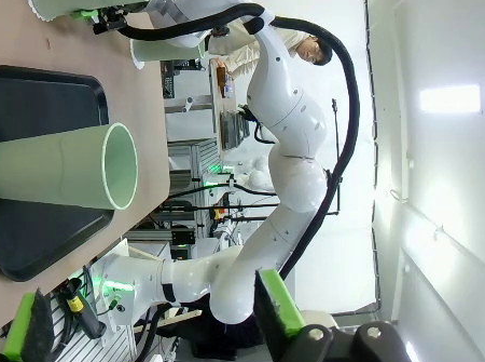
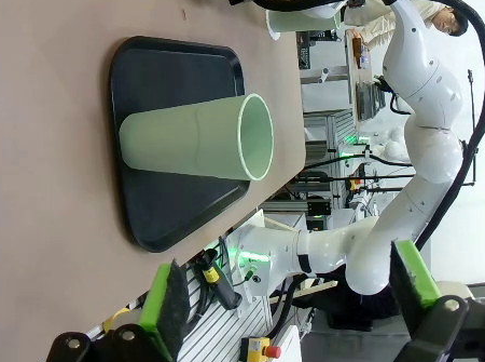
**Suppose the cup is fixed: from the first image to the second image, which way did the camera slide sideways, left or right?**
left

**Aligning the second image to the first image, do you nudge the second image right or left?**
left

